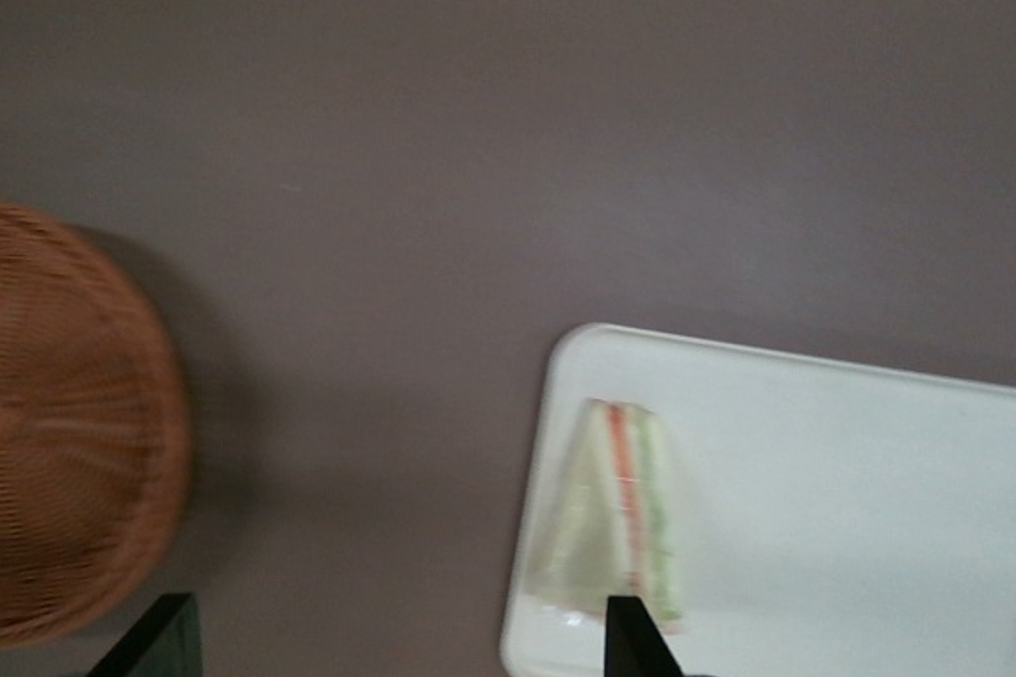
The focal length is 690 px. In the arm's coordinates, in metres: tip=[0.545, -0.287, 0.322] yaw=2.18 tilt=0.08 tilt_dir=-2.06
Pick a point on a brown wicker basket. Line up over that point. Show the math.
Brown wicker basket: at (36, 424)
Going straight down, the gripper lands at: (455, 412)
Gap right in the picture ≈ -0.287 m
Gap up in the picture ≈ -0.006 m
Picture right, in the arm's axes = (cos(yaw), sin(yaw)) = (cos(2.18), sin(2.18)) = (-0.572, 0.820)
Picture up, in the arm's axes = (-sin(yaw), cos(yaw)) = (-0.820, -0.572)
Move = gap right * picture right + gap up * picture up = -0.287 * (-0.572, 0.820) + (-0.006) * (-0.820, -0.572) = (0.169, -0.232) m
Goal = tip + move = (0.545, -0.287) + (0.169, -0.232) = (0.714, -0.519) m
Distance to move = sqrt(0.169^2 + (-0.232)^2) = 0.287 m
Lined up before the move (within 0.02 m)? 0.287 >= 0.02, so no
